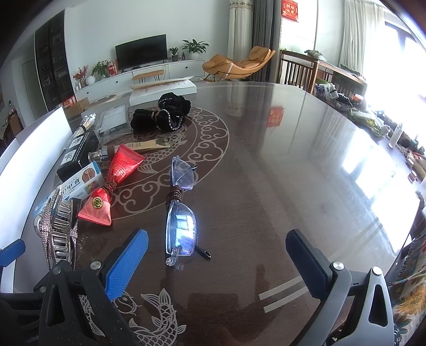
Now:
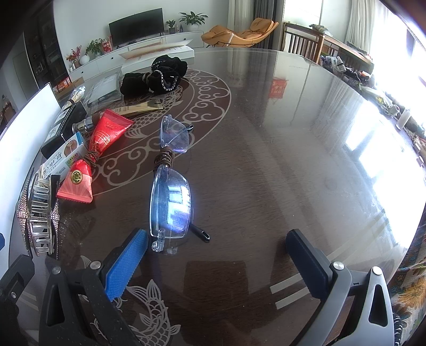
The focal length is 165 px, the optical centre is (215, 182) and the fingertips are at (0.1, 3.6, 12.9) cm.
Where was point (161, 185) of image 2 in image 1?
[171, 214]
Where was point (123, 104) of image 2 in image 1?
[134, 138]
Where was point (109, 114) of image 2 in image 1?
[123, 149]
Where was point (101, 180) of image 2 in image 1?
[117, 207]
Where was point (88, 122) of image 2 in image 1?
[103, 153]
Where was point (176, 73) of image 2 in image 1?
[181, 113]
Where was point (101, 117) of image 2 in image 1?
[116, 151]
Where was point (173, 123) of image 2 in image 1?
[179, 162]
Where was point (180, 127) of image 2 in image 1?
[186, 166]
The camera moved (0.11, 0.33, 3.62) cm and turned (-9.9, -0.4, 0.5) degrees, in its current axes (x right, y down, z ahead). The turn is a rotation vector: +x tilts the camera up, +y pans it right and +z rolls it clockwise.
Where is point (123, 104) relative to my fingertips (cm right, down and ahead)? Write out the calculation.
Same point in image 1: (134, 138)
Lens distortion: too large to triangulate
Estimated depth: about 21.6 cm
Right of the camera: about -15.1 cm
Down from the camera: about -12.8 cm
Offset = (right, down, depth) - fingertips = (-15.1, -12.8, 21.6) - (0.1, 3.6, 12.9) = (-15.2, -16.4, 8.7) cm
Would the fingertips close on that exact spot? no
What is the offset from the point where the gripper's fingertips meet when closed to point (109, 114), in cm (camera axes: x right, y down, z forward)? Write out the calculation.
Same point in image 1: (123, 149)
Lens distortion: too large to triangulate
Estimated depth: about 16.0 cm
Right of the camera: about -13.2 cm
Down from the camera: about -8.5 cm
Offset = (right, down, depth) - fingertips = (-13.2, -8.5, 16.0) - (0.1, 3.6, 12.9) = (-13.3, -12.1, 3.1) cm
Would the fingertips close on that exact spot? no
